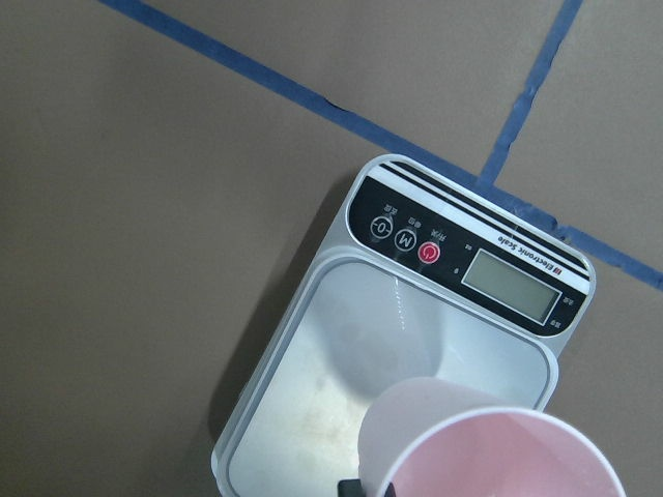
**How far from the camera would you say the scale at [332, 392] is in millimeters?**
252 millimeters

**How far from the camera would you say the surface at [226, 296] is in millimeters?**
271 millimeters

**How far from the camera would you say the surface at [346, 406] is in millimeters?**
253 millimeters

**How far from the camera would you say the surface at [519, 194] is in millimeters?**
276 millimeters

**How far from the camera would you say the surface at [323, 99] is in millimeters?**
262 millimeters

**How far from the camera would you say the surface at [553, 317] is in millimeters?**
270 millimeters

